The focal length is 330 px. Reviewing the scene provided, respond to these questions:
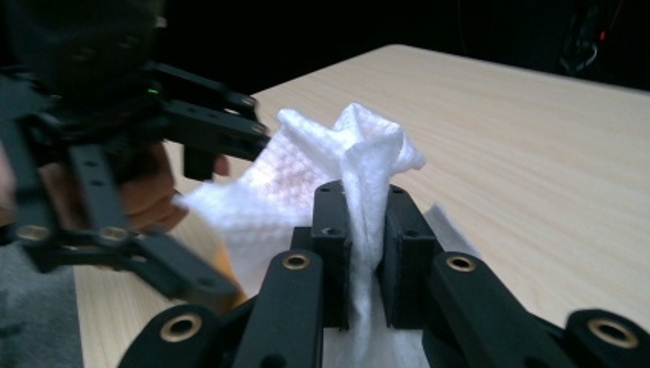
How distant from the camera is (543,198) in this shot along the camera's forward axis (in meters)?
0.277

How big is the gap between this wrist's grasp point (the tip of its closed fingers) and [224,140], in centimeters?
8.8

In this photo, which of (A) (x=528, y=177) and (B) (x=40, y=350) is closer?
(A) (x=528, y=177)

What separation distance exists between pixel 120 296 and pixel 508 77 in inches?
21.02

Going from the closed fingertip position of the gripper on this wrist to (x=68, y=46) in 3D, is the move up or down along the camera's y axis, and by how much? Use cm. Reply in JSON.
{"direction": "up", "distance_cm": 5.8}

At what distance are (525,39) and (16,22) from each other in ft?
5.550

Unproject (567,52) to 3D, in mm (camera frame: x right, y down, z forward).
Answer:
(1063, -572, 1443)

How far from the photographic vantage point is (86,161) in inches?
4.99

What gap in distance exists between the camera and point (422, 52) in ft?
2.002

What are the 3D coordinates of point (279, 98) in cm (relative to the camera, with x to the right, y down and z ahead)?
(-7.0, -13.2, 51.8)

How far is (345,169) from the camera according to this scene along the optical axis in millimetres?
90

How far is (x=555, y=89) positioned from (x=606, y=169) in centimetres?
18.1

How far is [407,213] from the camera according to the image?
83mm

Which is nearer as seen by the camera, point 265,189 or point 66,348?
point 265,189

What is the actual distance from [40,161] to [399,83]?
468 millimetres

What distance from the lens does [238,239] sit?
9.9 centimetres

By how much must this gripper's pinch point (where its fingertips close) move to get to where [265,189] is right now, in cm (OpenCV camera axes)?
(-2.9, -0.5, 0.1)

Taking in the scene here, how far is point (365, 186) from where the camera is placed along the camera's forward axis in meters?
0.088

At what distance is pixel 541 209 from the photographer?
0.267 m

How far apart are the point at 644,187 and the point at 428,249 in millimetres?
312

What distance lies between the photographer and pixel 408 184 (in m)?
0.313

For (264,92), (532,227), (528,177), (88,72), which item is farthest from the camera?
(264,92)

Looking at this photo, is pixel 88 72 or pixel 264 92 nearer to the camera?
pixel 88 72

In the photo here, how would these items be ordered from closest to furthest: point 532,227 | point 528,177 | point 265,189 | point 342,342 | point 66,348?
point 342,342
point 265,189
point 532,227
point 528,177
point 66,348

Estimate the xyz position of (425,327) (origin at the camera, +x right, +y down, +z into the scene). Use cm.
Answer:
(2.2, 3.1, 7.2)

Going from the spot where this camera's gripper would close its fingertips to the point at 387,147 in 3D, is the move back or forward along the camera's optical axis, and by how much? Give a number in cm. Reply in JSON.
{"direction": "back", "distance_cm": 2.2}

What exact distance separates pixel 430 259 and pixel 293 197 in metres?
0.055
